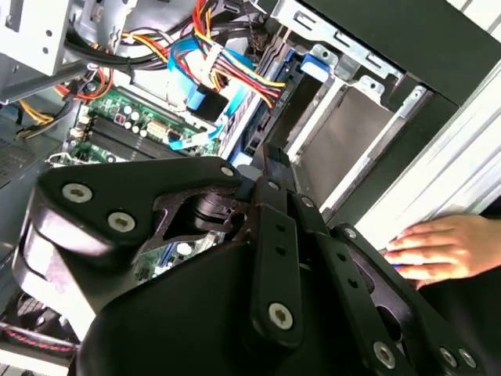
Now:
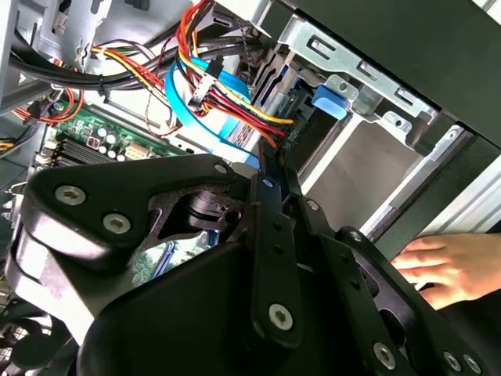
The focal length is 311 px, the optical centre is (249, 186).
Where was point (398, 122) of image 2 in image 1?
[373, 85]
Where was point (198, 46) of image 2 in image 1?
[211, 30]
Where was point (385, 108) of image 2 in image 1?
[361, 73]
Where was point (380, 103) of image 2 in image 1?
[358, 69]
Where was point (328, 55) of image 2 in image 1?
[310, 26]
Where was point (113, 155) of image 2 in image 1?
[136, 130]
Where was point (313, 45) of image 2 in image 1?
[298, 18]
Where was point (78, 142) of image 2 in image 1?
[107, 118]
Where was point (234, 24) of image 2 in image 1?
[241, 10]
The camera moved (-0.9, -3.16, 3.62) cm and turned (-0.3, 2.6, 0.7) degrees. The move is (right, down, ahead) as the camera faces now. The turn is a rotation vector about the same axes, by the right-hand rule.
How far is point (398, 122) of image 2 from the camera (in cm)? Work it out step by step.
Match in image 1: (373, 85)
Lens distortion: small
Without the rotation = (373, 85) rotated by (0.3, -2.6, -0.7) degrees = (356, 84)
Parallax in x = 356 - 398 = -42 px
Pixels from centre = 356 - 249 = 107 px
Depth = (focal length * move right - pixels from centre * move ahead) / parallax = (311 * (-0.9) - 107 * 3.62) / (-42) = (-279.9 - 387.34) / (-42) = -667.24 / (-42) = 15.9 cm
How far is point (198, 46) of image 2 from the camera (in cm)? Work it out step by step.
Match in image 1: (211, 30)
Lens distortion: small
Without the rotation = (211, 30) rotated by (0.3, -2.6, -0.7) degrees = (195, 27)
Parallax in y = 27 - 46 = -19 px
Pixels from centre = 27 - 186 = -159 px
Depth = (focal length * move down - pixels from centre * move ahead) / parallax = (311 * (-3.16) - (-159) * 3.62) / (-19) = (-982.76 - (-575.58)) / (-19) = -407.18 / (-19) = 21.4 cm
